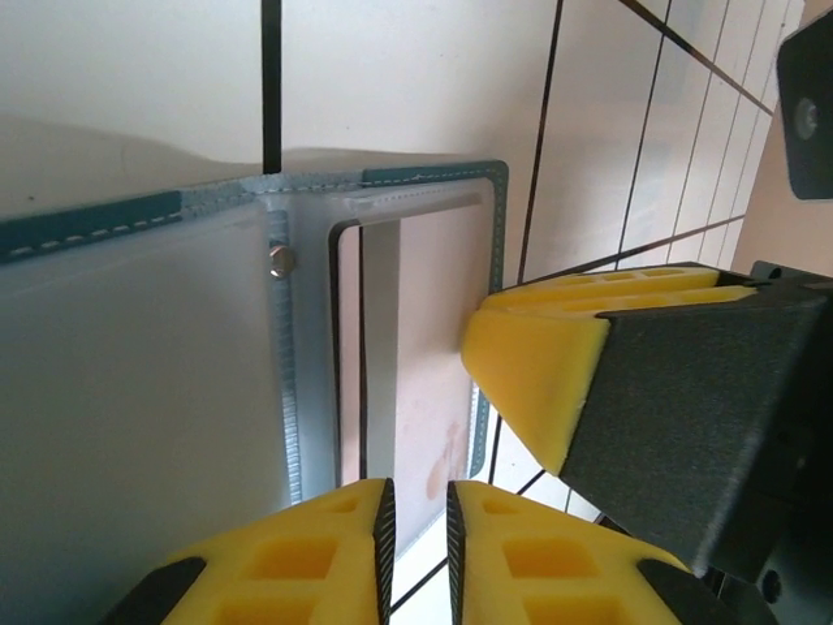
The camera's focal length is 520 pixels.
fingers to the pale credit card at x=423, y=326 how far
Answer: Approximately 4.3 cm.
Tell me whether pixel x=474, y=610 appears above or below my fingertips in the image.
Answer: Below.
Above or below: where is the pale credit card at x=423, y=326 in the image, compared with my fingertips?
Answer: Above.
